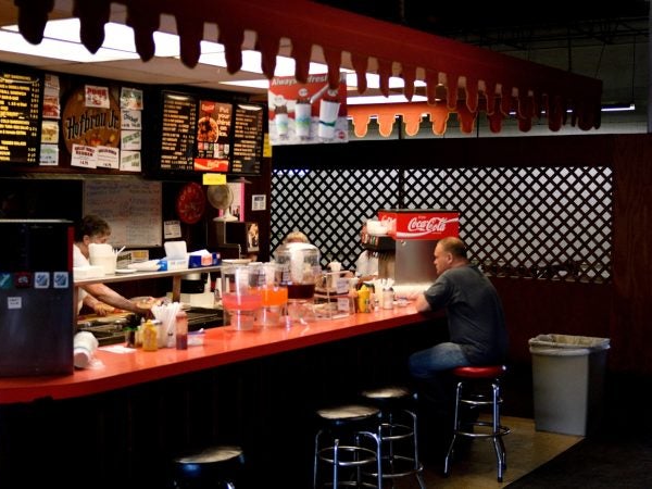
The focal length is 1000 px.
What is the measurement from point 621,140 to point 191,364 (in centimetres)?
612

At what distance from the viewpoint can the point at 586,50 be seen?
18.3 meters

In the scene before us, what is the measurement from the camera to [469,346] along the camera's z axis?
6.29 m

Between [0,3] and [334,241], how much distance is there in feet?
25.9

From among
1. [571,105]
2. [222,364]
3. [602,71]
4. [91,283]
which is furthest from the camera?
[602,71]

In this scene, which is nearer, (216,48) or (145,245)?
(216,48)

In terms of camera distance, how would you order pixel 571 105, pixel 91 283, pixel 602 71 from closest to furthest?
pixel 91 283
pixel 571 105
pixel 602 71

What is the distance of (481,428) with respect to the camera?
7.44 m

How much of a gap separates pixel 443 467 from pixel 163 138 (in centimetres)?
344

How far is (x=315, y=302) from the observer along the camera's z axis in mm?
6346

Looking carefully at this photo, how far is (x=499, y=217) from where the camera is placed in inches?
423

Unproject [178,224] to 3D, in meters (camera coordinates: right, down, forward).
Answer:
(-1.28, -0.17, 8.63)

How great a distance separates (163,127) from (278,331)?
293 centimetres

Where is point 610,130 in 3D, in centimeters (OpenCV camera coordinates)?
(521, -208, 1858)

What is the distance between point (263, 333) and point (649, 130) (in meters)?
5.23

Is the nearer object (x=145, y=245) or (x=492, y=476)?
(x=492, y=476)

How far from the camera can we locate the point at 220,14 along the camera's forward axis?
4345mm

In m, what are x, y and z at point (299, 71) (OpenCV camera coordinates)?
(-0.13, -0.86, 4.94)

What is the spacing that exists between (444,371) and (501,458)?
0.64 m

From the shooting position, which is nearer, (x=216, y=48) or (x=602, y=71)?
(x=216, y=48)

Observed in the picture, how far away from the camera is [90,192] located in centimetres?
783

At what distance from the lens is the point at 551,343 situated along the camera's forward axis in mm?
7395

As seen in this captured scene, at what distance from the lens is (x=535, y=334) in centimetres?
1013
